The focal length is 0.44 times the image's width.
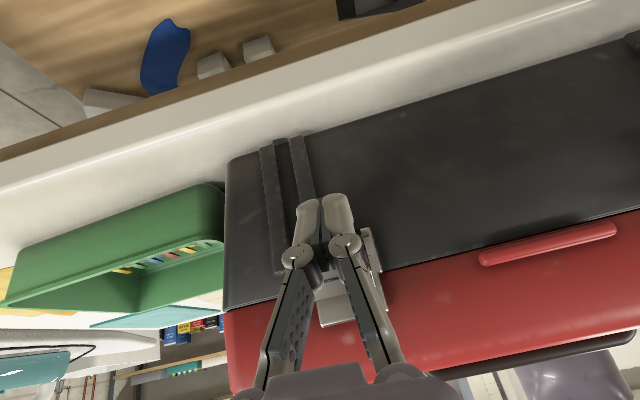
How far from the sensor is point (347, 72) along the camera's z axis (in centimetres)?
19.8

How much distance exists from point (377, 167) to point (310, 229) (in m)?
0.11

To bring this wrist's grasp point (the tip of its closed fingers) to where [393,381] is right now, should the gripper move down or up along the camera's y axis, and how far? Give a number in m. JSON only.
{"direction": "down", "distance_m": 0.021}

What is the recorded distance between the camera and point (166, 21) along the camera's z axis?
2.260 ft

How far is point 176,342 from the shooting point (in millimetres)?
2668

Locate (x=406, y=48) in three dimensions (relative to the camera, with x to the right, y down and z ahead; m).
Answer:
(0.058, -0.102, 0.195)

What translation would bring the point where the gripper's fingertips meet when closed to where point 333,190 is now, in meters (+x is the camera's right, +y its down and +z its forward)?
(0.007, -0.020, 0.078)

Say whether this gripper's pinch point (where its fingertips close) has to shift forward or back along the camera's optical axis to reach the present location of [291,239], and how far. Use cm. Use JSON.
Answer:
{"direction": "forward", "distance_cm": 6.9}

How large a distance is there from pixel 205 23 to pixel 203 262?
61.6cm

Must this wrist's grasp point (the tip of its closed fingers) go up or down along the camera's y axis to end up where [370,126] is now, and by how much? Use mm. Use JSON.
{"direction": "up", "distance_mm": 70}

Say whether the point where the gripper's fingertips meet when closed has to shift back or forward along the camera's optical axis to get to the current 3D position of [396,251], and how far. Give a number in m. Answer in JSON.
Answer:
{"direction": "forward", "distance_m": 0.049}

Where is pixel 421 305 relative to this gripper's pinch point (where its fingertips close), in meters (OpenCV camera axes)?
(0.055, 0.047, 0.034)

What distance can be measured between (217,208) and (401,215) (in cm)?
16.7

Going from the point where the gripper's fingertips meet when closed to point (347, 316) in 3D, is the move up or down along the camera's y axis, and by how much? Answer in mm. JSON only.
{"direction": "down", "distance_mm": 53}

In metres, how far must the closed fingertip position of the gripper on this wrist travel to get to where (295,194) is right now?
0.09

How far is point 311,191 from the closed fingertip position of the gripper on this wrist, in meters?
0.08

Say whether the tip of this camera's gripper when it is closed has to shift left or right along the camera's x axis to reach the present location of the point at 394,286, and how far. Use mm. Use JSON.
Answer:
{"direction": "right", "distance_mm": 41}

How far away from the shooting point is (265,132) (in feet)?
0.75

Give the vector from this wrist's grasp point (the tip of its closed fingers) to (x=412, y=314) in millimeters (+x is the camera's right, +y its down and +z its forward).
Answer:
(50, 52, 33)

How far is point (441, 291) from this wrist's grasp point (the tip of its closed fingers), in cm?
8.4
